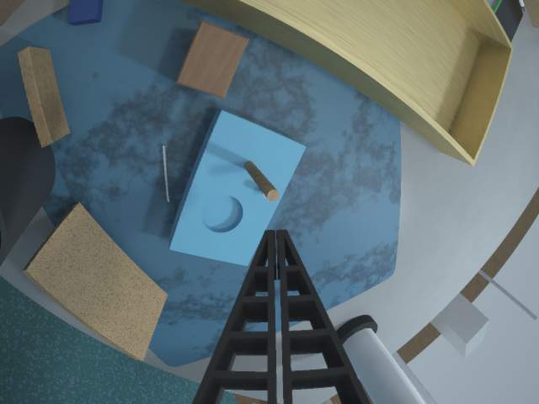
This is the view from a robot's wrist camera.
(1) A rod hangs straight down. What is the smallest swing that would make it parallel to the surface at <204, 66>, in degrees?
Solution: 90
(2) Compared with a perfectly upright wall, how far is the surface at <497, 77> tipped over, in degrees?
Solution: 0
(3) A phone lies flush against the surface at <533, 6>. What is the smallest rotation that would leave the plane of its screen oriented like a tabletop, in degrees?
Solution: 90
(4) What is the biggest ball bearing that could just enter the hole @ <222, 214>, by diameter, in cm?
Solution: 4
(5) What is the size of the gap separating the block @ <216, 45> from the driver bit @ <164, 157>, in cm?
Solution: 5
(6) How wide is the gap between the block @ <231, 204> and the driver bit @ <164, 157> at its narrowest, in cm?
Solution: 1
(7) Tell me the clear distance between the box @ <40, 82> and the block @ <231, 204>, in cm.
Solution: 11
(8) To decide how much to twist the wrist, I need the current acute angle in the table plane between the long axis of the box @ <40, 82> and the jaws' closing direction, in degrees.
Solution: 84
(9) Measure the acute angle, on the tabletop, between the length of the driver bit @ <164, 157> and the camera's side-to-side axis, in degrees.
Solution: 87
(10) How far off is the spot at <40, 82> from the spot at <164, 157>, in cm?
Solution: 12
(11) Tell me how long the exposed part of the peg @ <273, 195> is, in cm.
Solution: 6
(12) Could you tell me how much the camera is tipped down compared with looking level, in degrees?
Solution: 58
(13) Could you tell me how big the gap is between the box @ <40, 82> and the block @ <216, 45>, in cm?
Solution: 10
